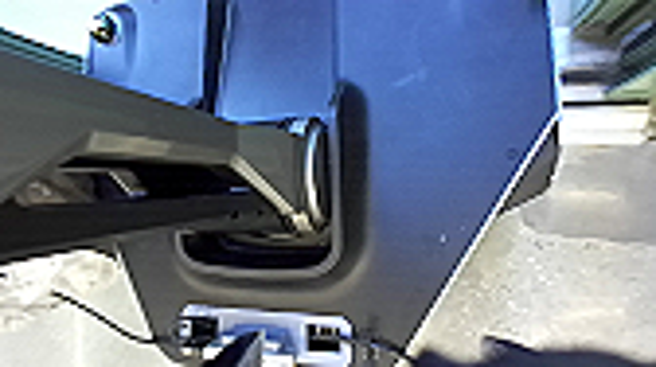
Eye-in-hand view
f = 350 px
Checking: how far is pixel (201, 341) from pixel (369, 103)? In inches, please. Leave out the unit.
14.1
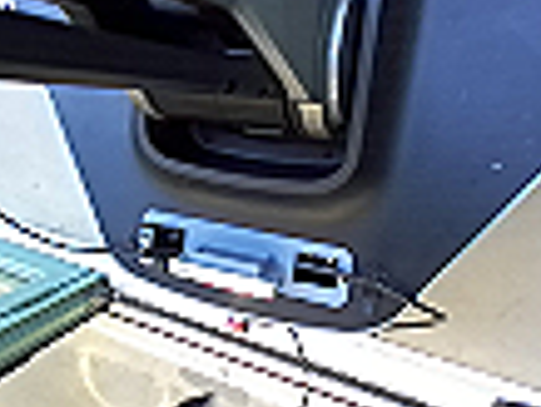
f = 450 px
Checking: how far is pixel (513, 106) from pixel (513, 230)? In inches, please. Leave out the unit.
13.3
